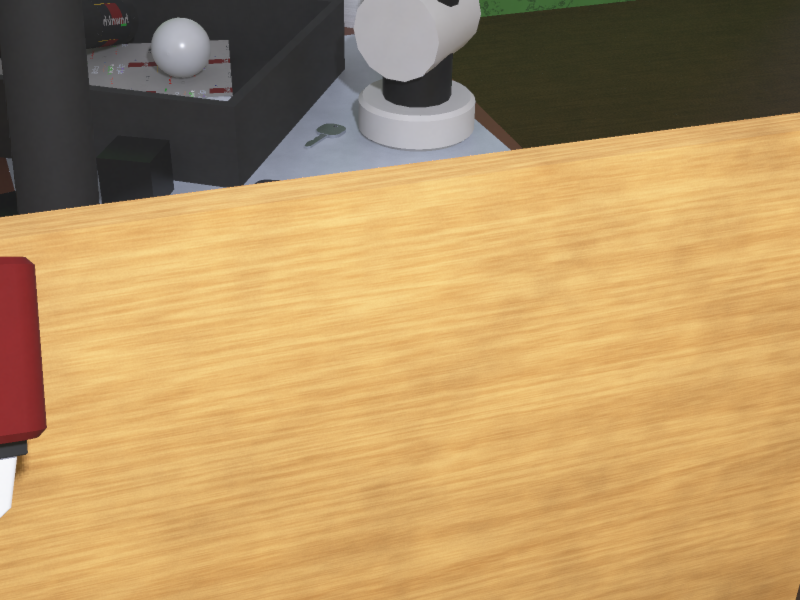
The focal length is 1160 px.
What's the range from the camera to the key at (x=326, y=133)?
1083mm.

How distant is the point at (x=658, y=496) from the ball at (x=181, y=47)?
648mm.

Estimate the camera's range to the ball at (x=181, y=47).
1090mm.

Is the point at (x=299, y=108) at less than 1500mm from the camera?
Yes.

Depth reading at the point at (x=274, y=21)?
1218mm.

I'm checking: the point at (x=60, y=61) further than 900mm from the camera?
No.

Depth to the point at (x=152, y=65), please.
1156mm.

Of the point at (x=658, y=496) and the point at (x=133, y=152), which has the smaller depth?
The point at (x=658, y=496).

